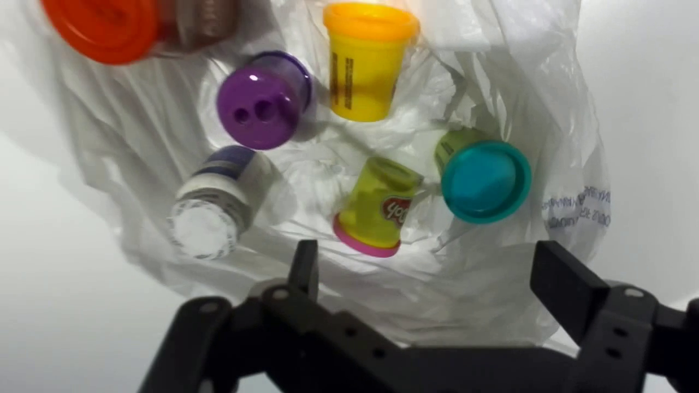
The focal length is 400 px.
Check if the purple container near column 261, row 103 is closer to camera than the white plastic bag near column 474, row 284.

Yes

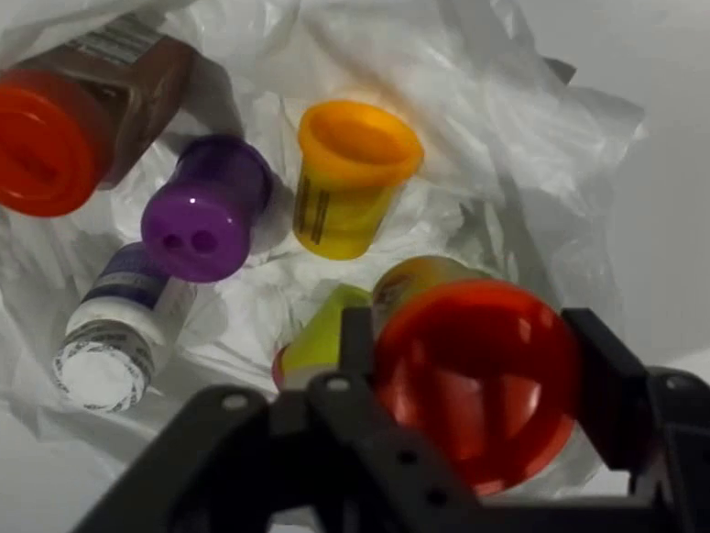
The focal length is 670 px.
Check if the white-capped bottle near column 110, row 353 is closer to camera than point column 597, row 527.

No

